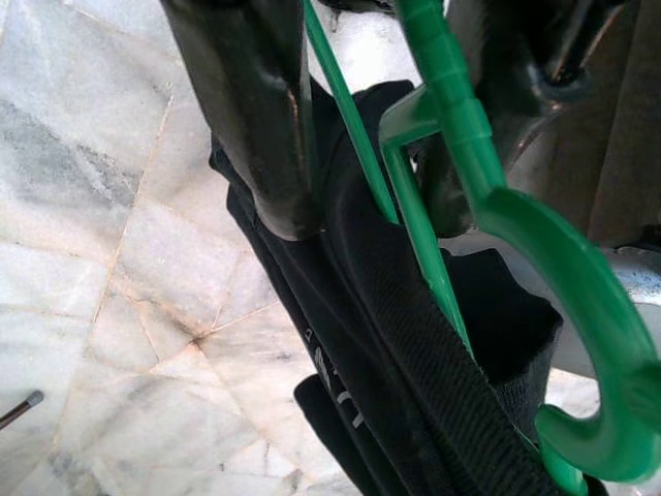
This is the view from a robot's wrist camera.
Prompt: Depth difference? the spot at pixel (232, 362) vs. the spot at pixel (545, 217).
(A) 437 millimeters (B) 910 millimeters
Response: B

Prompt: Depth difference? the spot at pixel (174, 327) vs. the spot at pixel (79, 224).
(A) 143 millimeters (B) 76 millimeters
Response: A

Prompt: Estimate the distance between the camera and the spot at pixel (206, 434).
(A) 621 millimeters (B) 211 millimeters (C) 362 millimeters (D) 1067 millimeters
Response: D

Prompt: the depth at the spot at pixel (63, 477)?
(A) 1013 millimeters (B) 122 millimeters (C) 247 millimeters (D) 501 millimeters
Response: A

